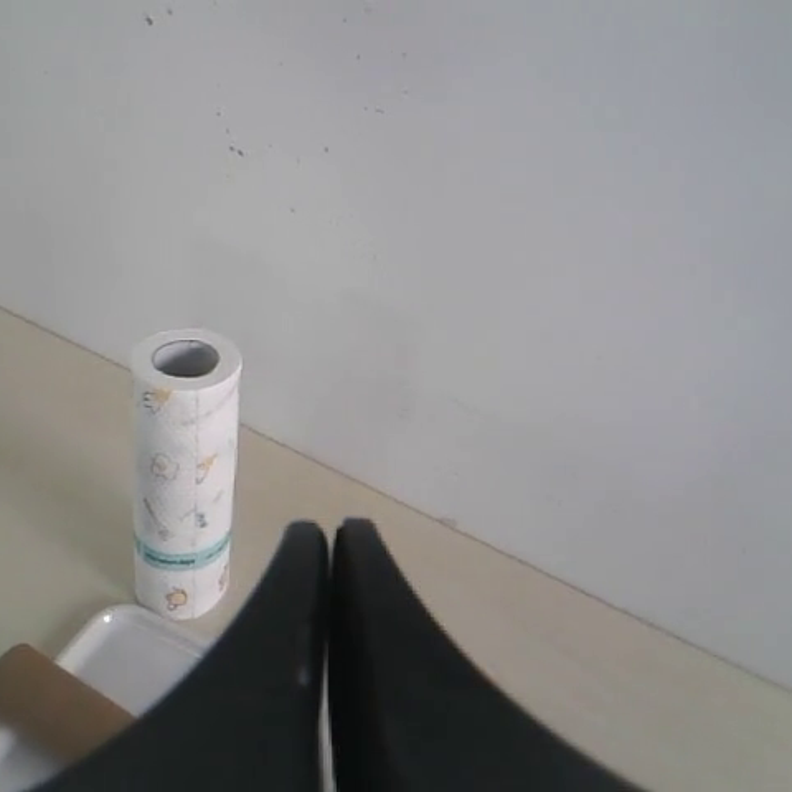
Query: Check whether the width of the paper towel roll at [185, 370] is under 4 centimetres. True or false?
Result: false
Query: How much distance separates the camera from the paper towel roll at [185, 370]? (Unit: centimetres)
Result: Roughly 63.3 centimetres.
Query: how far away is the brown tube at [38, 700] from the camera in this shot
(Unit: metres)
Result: About 0.589 metres from the camera.
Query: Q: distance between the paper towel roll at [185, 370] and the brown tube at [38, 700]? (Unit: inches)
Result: Estimated: 10.2 inches.
